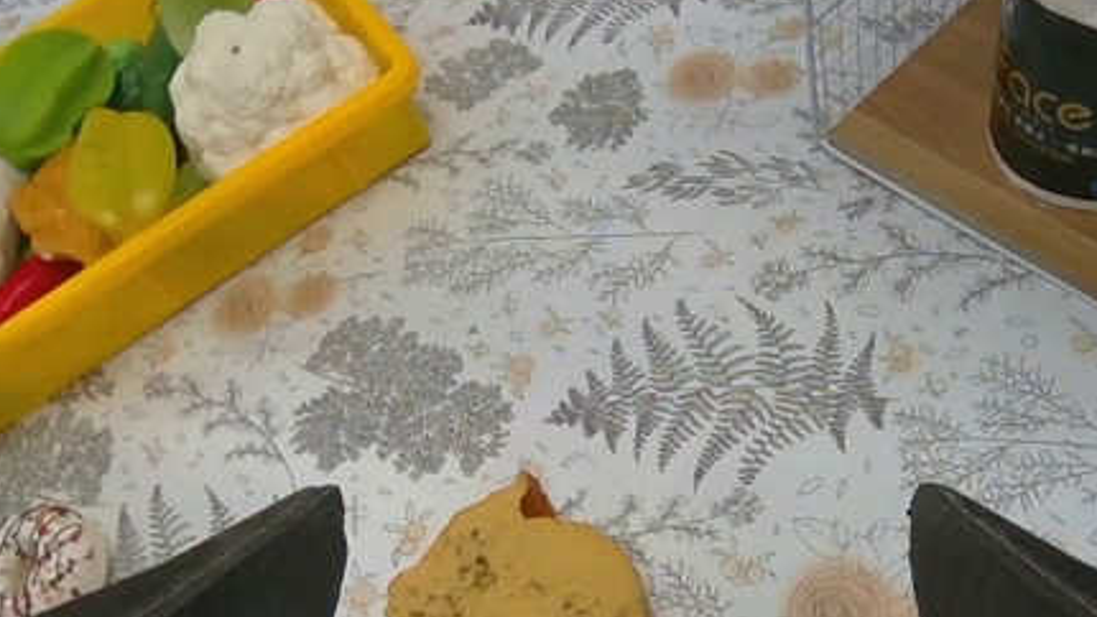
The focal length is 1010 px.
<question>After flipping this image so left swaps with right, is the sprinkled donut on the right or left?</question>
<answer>right</answer>
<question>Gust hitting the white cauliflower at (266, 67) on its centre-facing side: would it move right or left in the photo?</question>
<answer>left</answer>
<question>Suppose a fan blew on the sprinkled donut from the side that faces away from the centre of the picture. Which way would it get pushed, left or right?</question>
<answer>right</answer>
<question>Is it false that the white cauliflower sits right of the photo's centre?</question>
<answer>yes</answer>
